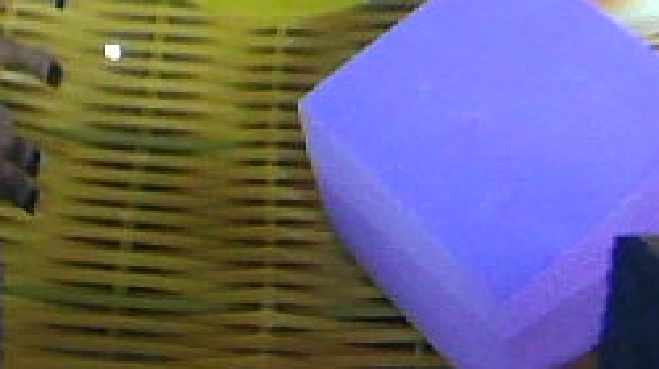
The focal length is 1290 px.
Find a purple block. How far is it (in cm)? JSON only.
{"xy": [510, 133], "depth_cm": 24.6}
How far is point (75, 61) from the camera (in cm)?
32.4
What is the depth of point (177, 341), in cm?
28.5
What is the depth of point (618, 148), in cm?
24.0
